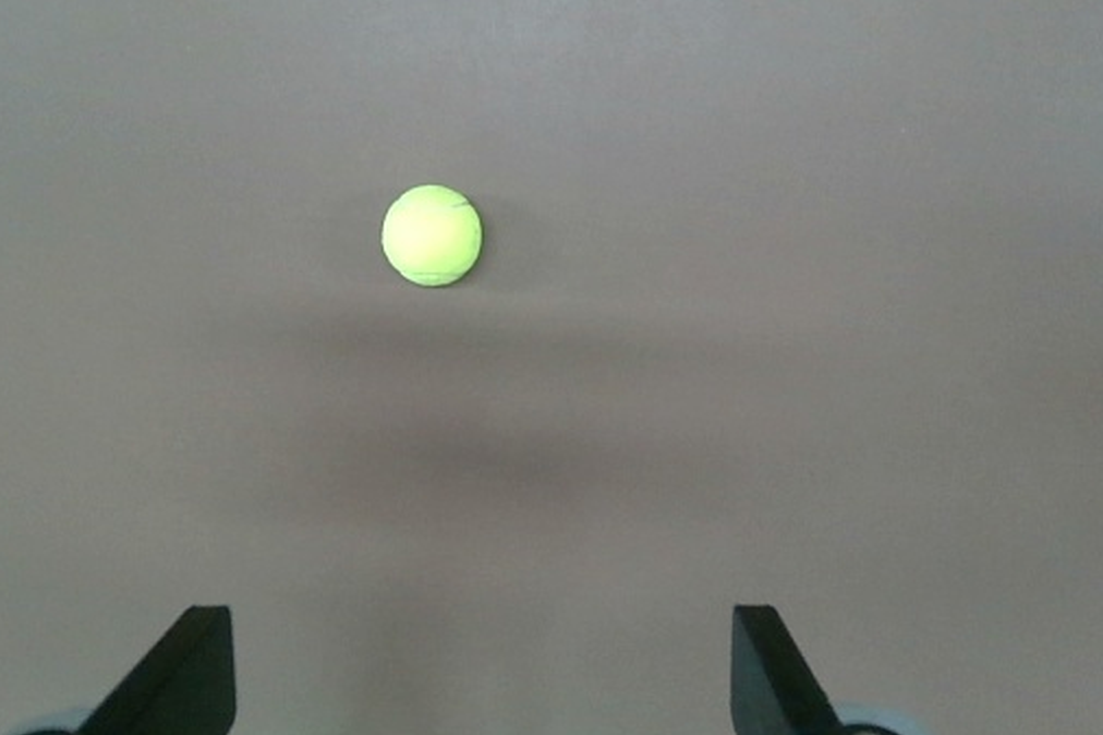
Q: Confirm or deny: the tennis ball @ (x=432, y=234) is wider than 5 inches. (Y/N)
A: N
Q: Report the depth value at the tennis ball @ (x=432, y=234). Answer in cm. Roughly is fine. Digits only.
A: 54
